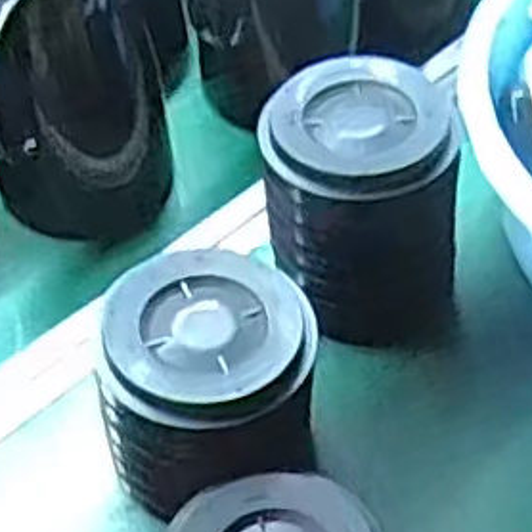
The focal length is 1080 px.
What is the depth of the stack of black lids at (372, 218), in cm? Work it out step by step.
Edge pixels: (359, 55), (360, 347)
True span ≈ 19.2 cm
Span in pixels = √((360 − 359)² + (347 − 55)²) = 292 px
Distance from the camera = focal length × true span / span in pixels = 1080 × 19.2 / 292 = 71.0 cm
